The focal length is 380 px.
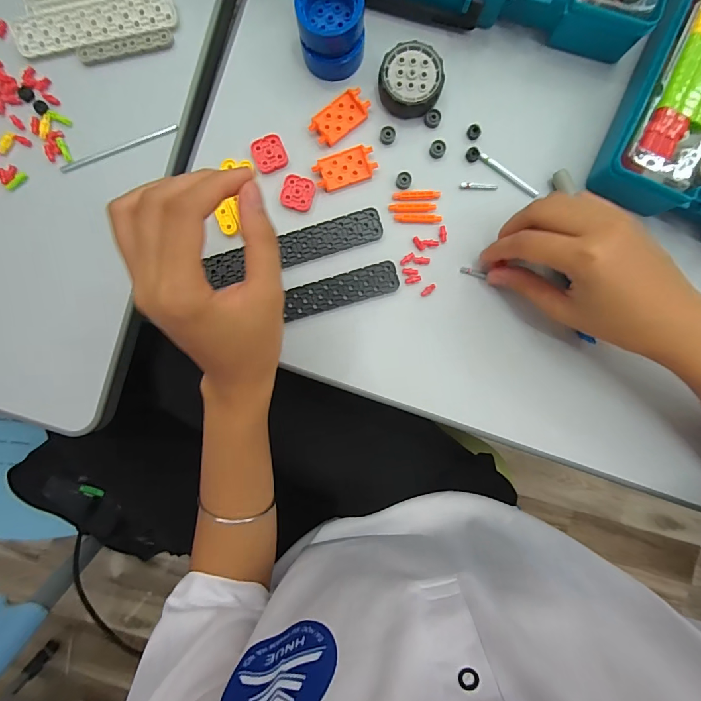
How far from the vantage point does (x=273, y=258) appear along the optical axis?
218 millimetres

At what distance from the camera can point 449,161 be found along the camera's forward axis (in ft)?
1.011

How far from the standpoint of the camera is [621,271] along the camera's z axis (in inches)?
8.90

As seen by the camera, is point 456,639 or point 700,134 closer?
point 456,639

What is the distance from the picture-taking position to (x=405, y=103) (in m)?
0.293

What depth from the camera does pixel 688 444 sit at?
0.317m

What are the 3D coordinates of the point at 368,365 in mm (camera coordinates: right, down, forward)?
(15, 12, 312)

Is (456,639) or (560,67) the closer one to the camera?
(456,639)

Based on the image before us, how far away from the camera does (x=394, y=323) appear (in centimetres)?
31.0

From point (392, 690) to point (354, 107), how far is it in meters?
0.388

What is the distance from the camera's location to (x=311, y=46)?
0.292 meters

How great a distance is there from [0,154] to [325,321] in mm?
298

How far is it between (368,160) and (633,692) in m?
0.355

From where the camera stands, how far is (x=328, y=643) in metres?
0.231

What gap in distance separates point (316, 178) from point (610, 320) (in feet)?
0.769

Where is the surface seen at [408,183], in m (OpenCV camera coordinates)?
(0.046, -0.133, 0.308)

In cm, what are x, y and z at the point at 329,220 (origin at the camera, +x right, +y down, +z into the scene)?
(-1.7, -10.4, 30.7)

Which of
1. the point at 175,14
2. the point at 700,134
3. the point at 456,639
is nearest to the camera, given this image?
the point at 456,639

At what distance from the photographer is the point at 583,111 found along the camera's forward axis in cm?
31.1

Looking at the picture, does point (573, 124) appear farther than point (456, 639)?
Yes

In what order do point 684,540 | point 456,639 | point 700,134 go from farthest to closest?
point 684,540, point 700,134, point 456,639

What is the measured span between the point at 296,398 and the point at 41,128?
317 mm

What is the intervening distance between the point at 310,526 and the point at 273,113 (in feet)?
1.332
